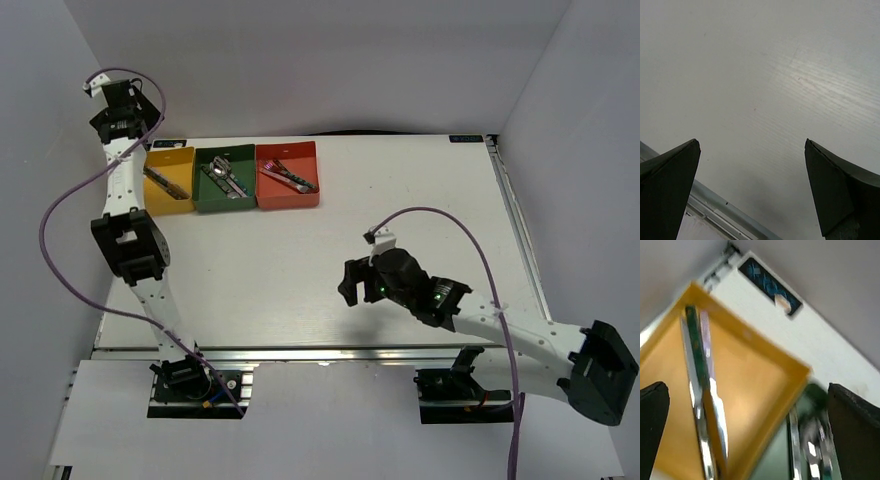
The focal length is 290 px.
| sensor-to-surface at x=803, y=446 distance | 39 cm |
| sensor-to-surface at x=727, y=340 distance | 40 cm |
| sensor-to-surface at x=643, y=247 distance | 25 cm |
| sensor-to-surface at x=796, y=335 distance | 43 cm |
